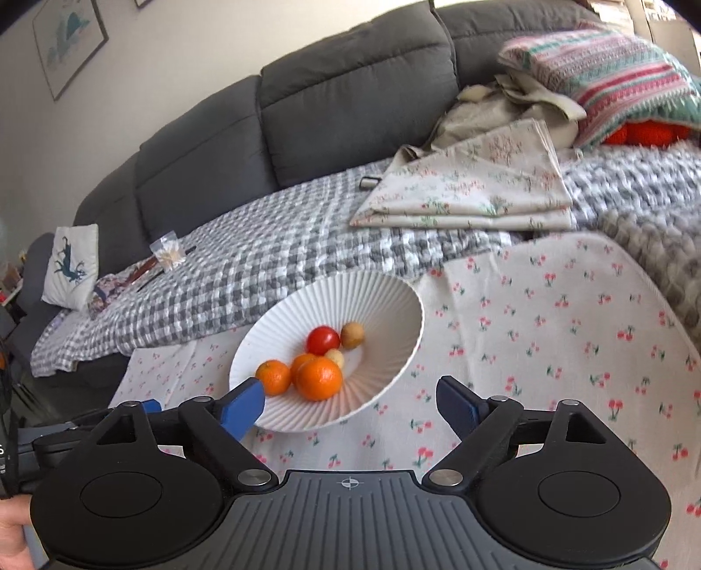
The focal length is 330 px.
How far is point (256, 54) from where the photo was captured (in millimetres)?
890

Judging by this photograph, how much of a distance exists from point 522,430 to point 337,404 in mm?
210

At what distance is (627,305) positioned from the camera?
216mm

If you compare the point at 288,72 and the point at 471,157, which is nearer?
the point at 471,157

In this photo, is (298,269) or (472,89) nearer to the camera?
(298,269)

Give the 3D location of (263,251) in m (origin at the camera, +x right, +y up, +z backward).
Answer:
(-0.144, 0.085, -0.514)

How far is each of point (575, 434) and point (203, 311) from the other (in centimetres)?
52.5

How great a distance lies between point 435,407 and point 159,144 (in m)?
1.271

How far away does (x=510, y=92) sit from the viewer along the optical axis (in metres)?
0.499

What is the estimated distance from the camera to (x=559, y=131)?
1.270 ft

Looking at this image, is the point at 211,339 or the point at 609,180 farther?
the point at 211,339

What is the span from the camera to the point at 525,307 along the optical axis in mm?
293

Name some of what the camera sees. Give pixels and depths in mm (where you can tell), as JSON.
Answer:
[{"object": "red tomato", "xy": [323, 340], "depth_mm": 336}, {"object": "striped pillow", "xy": [614, 75]}, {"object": "white ribbed bowl", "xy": [386, 307], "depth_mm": 348}]

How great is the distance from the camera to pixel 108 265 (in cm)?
109.2

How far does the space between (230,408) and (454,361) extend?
235mm

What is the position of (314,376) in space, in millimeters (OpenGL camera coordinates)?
(-32, -64, -281)

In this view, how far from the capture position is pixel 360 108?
73.7 centimetres

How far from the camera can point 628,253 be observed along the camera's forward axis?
0.246m
